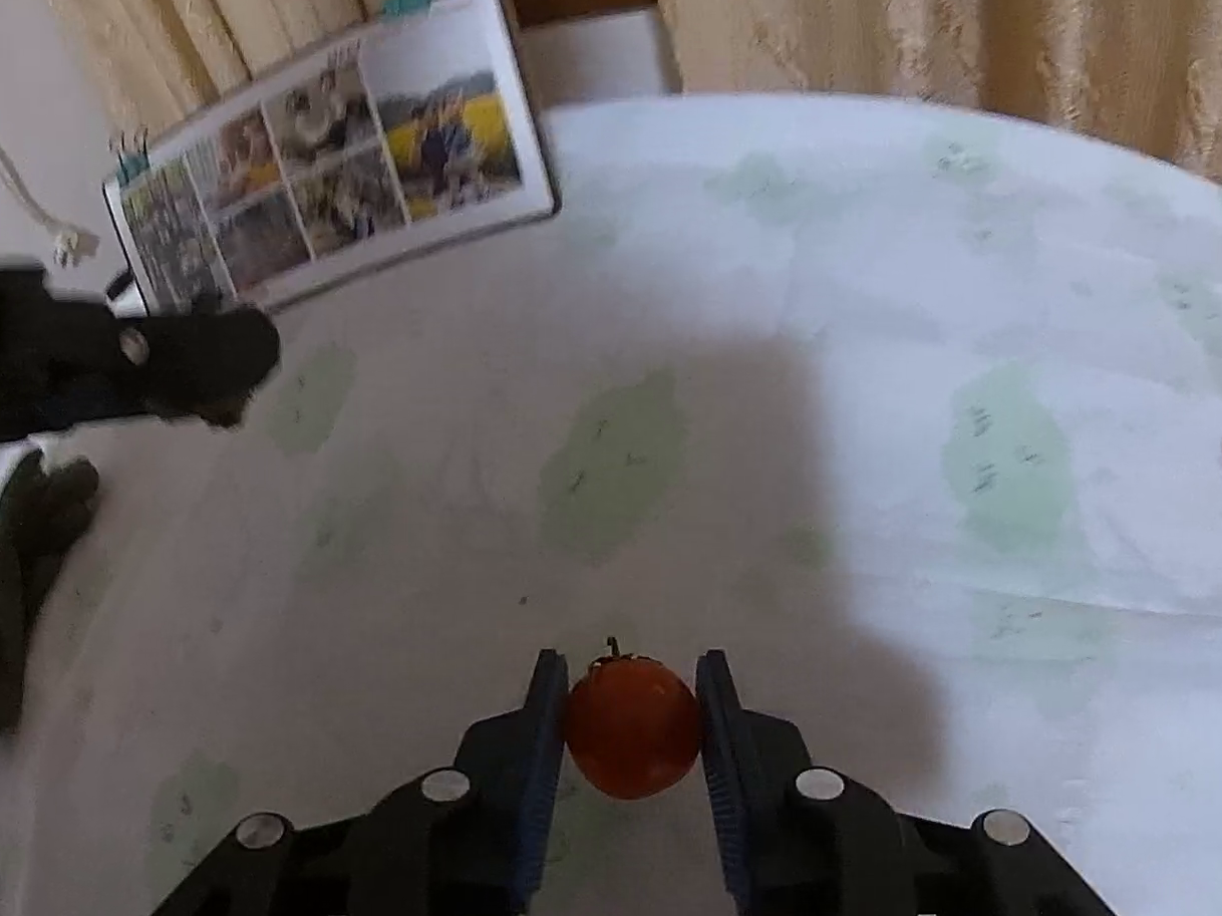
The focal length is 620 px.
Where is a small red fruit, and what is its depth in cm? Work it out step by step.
Location: (630, 711)
Edges: (577, 684), (688, 772)
Span in pixels = sqrt((688 - 577)^2 + (772 - 684)^2) = 142 px
True span: about 2.6 cm
Depth = focal length * true span / span in pixels = 620 * 2.6 / 142 = 11.4 cm
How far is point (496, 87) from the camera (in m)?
0.255
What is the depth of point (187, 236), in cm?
28.7
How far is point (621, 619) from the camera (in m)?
0.159
